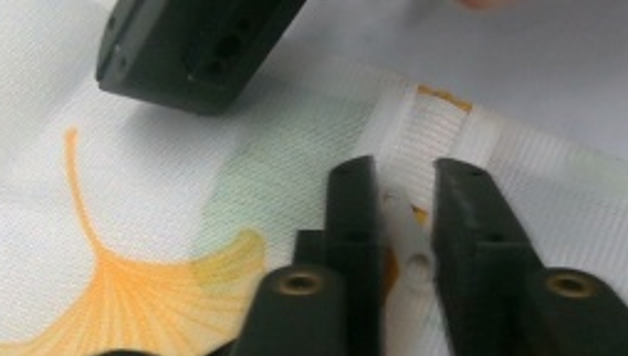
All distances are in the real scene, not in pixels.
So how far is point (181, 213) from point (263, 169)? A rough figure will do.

2 cm.

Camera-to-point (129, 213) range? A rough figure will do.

11 cm.

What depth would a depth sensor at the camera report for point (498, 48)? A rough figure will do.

13 cm.

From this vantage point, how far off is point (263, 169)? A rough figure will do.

12 cm.

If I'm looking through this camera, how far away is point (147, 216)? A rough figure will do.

11 cm.

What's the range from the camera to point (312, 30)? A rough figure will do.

13 cm.

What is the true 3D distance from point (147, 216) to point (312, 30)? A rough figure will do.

6 cm.

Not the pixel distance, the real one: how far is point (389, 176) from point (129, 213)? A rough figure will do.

5 cm.

